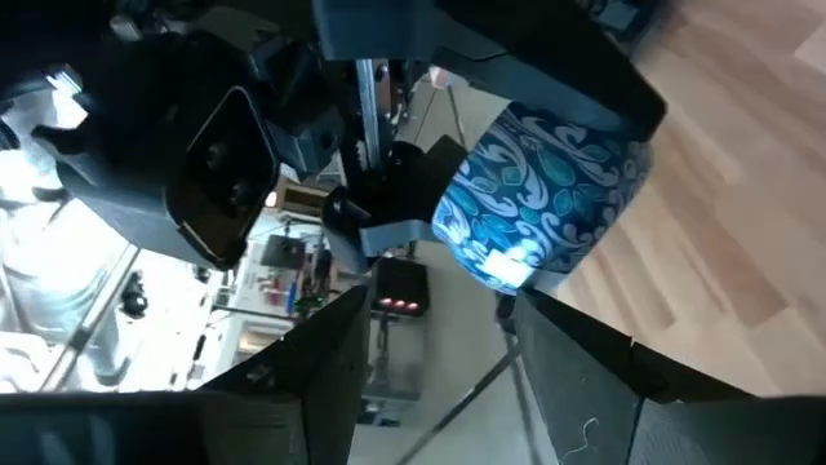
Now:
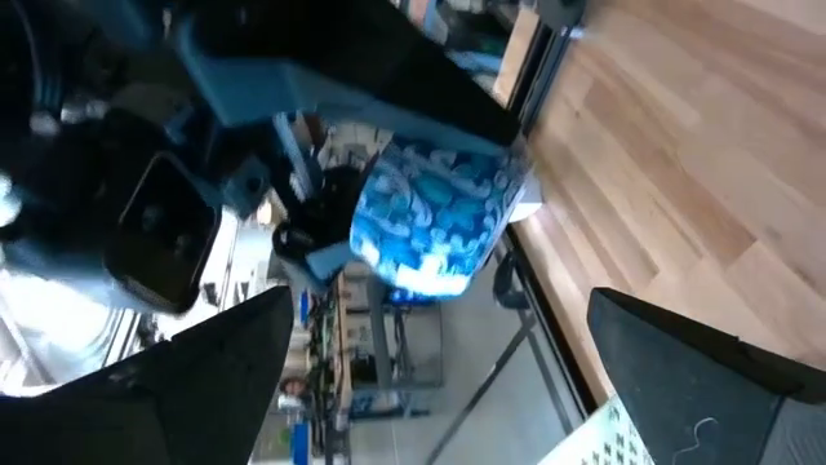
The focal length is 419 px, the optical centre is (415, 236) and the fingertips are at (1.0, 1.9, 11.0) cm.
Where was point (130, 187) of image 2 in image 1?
[202, 117]
